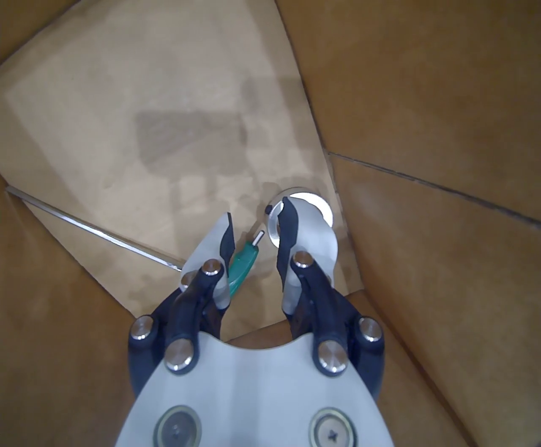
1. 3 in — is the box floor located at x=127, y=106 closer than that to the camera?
No
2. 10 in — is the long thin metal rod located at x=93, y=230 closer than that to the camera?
Yes
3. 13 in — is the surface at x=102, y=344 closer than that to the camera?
Yes
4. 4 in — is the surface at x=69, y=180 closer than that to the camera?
No
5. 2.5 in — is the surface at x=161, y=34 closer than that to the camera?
No
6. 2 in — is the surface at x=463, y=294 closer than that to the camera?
No
